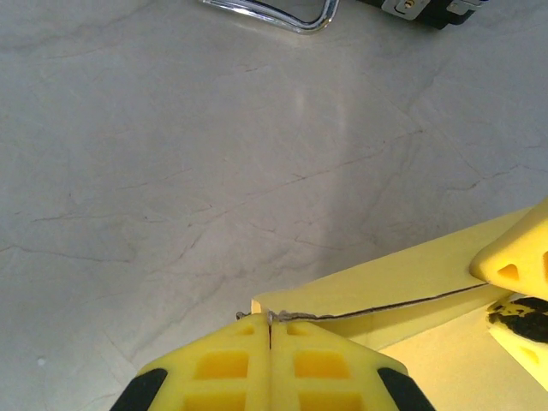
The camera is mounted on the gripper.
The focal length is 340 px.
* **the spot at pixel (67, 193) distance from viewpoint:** 0.19 m
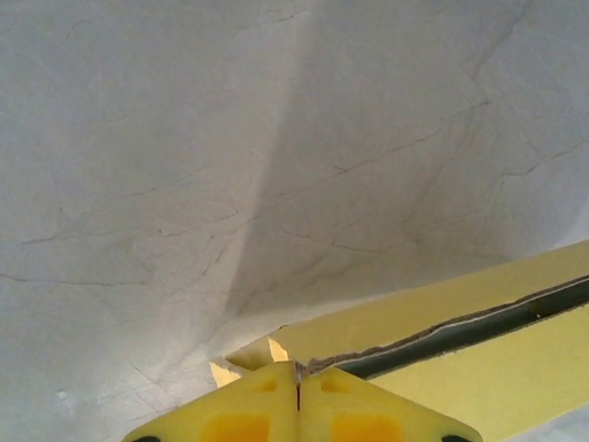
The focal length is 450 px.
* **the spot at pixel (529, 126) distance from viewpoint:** 0.27 m
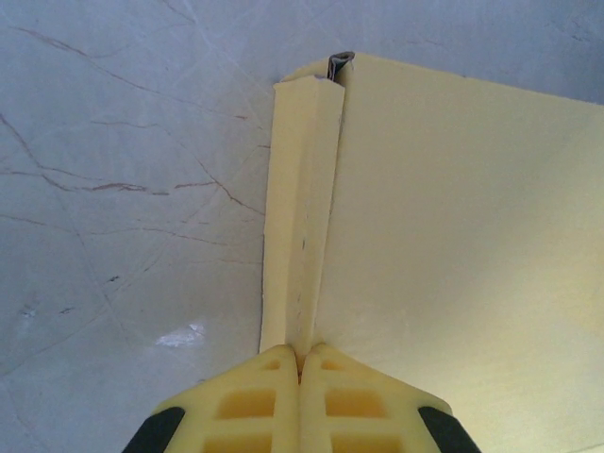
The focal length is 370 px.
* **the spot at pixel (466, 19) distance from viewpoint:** 0.12 m
